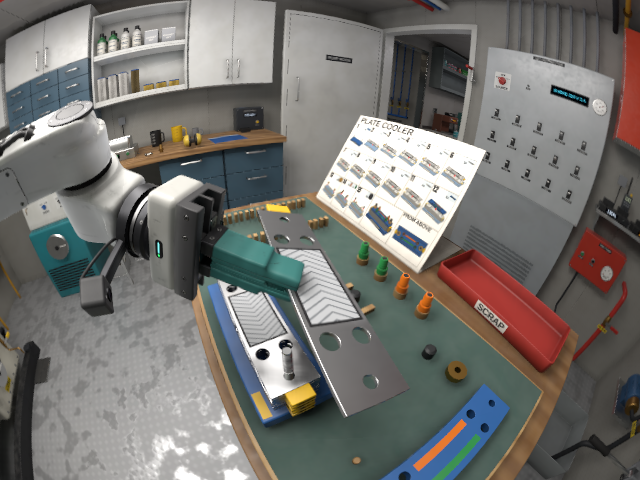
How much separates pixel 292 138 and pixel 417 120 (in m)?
2.054

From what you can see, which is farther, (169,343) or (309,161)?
(309,161)

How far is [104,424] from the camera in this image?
695 mm

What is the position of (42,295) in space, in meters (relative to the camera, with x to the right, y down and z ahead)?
(-2.474, 0.495, 1.234)

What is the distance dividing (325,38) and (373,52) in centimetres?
50.4

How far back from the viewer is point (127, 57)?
1.112 m

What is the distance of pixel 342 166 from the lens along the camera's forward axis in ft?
2.416

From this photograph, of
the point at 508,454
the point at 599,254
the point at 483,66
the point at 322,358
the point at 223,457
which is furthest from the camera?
the point at 483,66

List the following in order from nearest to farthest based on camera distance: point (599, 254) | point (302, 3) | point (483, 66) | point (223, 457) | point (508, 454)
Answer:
point (508, 454), point (223, 457), point (599, 254), point (483, 66), point (302, 3)

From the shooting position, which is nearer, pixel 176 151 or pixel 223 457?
pixel 223 457

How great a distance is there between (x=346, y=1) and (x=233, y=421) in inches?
109.39

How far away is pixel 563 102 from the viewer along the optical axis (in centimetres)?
78.1

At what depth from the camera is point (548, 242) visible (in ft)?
3.640

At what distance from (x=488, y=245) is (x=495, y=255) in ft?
0.290

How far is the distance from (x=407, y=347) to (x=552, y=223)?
4.850 ft

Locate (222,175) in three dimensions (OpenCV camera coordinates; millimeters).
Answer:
(-674, -446, 1627)

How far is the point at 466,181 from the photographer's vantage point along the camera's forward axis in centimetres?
45.4

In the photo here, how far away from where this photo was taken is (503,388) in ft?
0.855

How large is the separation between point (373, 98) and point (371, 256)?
215.0 centimetres

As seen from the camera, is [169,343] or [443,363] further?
[169,343]

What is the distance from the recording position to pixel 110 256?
15.3 cm

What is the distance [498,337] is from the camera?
35.5cm

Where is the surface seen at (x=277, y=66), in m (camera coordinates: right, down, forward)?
(-0.371, -1.515, 1.836)
